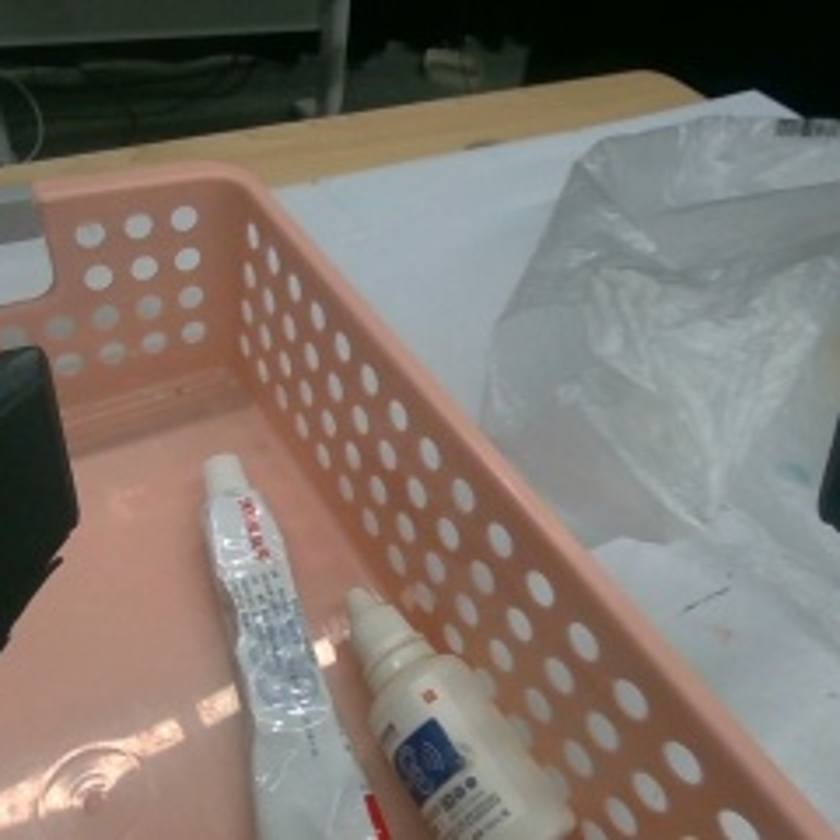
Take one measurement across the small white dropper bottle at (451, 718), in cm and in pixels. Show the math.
Real size ≈ 2.7 cm
Edge pixels: (394, 761), (484, 694)
Size in the image = √((484 - 394)² + (761 - 694)²) = 112 px
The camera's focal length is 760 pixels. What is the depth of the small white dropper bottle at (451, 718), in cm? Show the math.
Distance from the camera = focal length · real size / size in the image = 760 · 2.7 / 112 = 18.3 cm
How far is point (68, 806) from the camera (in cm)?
18.7
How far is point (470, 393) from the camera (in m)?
0.312
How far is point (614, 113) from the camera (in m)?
0.565
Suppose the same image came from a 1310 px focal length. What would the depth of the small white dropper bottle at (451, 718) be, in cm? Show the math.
Distance from the camera = focal length · real size / size in the image = 1310 · 2.7 / 112 = 31.6 cm
